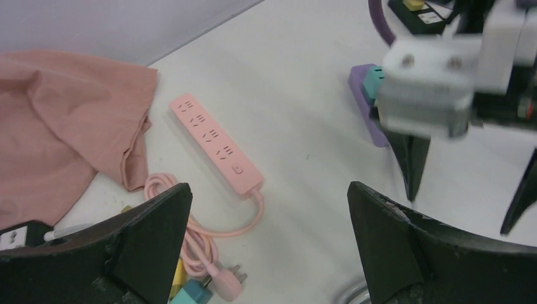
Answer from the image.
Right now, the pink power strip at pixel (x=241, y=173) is 25.5 cm from the gripper tips.
